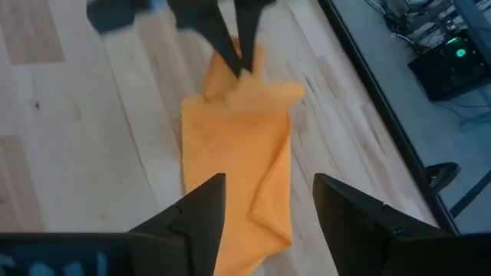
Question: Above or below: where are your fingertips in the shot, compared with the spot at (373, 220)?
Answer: The fingertips appear above the spot at (373, 220) in the shot.

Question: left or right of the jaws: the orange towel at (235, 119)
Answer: Left!

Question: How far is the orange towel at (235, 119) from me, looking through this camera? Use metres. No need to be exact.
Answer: The orange towel at (235, 119) sits about 0.33 m away.

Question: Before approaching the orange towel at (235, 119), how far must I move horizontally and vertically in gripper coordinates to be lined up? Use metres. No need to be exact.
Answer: To line the gripper up with the orange towel at (235, 119) in its own frame, it should move 0.03 m left and 0.04 m down.

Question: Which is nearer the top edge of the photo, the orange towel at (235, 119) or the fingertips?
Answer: The orange towel at (235, 119) is nearer the top of the photo than the fingertips.

